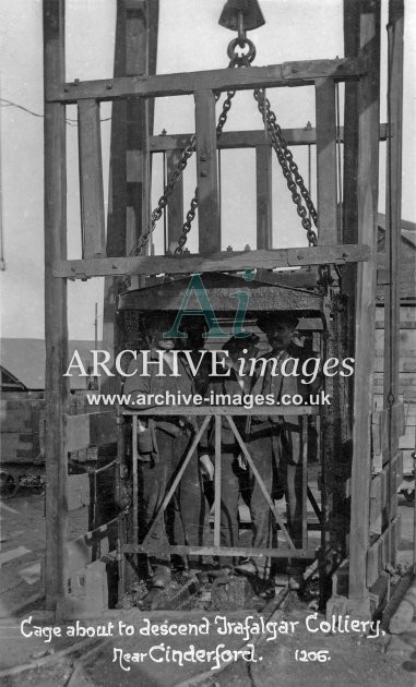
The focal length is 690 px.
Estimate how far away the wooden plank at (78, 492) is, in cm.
514.1
